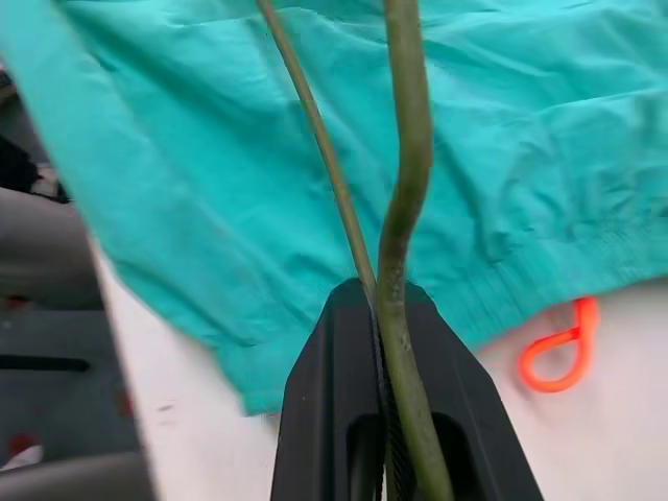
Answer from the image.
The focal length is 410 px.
> Camera distance of point (143,266)?
Approximately 0.151 metres
> Camera distance of point (209,146)?
Approximately 0.176 metres
> Camera distance of point (62,57)?
Approximately 0.173 metres
